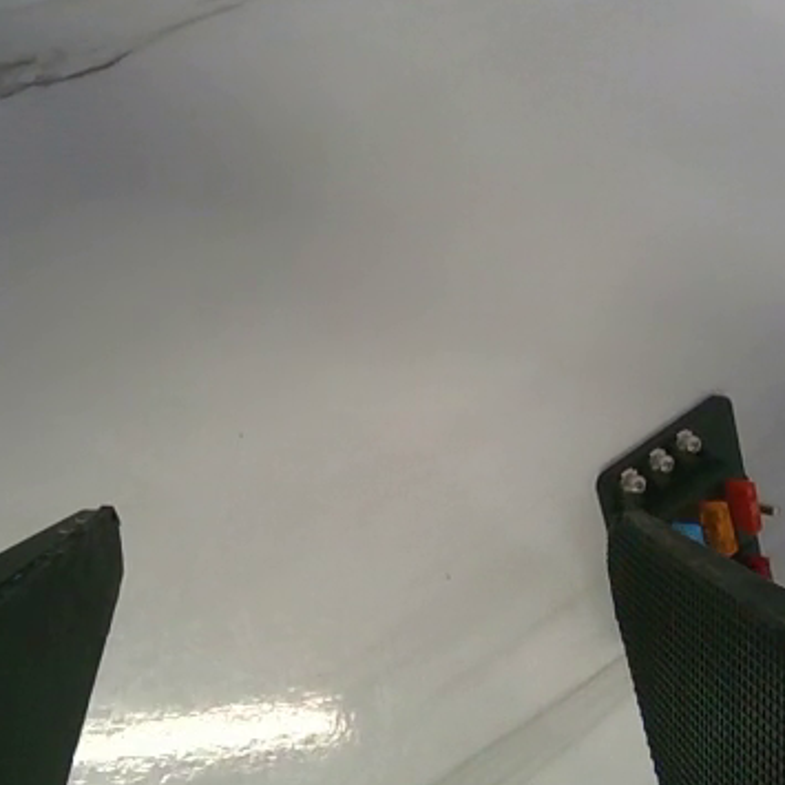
Seen from the wrist camera, the dark red fuse at (744, 500) is offset from the fingertips by 13.5 centimeters to the right.
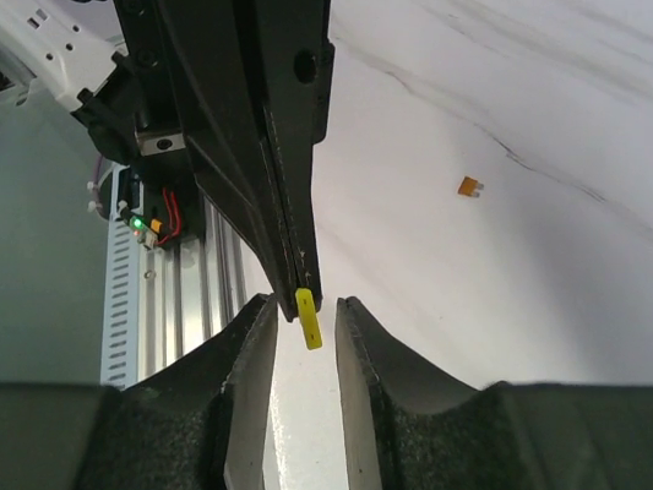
Seen from the wrist camera, the yellow fuse at (306, 310) is offset from the fingertips by 0.3 centimeters to the right.
